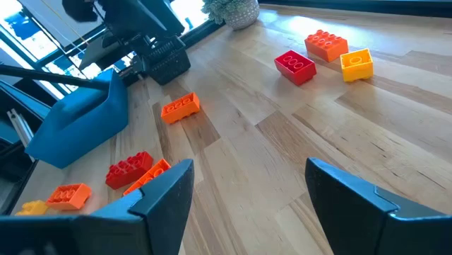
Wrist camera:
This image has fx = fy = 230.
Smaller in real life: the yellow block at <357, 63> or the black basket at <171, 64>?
the yellow block

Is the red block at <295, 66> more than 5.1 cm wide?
nope

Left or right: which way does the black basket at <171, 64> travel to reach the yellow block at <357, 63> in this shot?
right

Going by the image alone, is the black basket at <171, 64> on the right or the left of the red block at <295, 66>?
left

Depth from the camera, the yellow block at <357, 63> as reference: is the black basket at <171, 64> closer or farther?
farther

